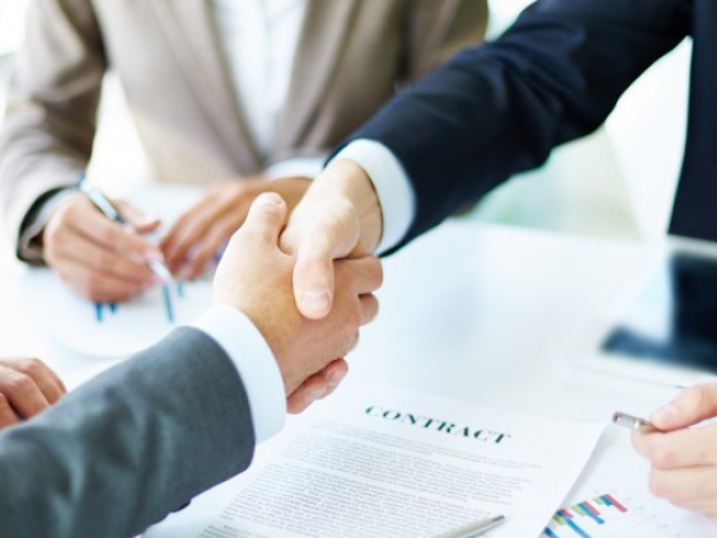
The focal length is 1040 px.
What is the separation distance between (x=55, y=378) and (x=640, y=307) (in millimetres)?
645

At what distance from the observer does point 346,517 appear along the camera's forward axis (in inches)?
32.8

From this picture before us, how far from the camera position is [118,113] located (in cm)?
349

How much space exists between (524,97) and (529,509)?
0.65 metres

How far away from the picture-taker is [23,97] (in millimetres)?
1715

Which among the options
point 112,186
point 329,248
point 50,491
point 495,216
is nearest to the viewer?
point 50,491

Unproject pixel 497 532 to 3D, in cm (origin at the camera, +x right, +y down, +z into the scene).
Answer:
(11, 21, 81)

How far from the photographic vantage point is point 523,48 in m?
1.37

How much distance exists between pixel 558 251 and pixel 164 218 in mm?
545

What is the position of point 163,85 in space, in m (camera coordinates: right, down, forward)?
(-0.33, -0.31, 1.75)

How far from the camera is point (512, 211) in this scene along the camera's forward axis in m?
2.30

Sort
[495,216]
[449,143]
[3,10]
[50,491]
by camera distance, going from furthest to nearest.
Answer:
[3,10] → [495,216] → [449,143] → [50,491]

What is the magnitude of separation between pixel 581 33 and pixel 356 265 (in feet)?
1.64

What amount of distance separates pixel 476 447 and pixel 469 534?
0.43ft

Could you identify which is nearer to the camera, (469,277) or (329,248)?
(329,248)

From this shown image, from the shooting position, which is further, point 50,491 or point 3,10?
point 3,10

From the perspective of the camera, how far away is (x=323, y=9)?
166 centimetres

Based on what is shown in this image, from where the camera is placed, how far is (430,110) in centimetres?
128

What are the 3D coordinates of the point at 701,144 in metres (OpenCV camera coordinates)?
(0.44, -0.16, 1.34)

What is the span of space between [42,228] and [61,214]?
0.14 ft

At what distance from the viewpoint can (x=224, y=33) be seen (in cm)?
172

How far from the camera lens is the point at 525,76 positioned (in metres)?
1.35
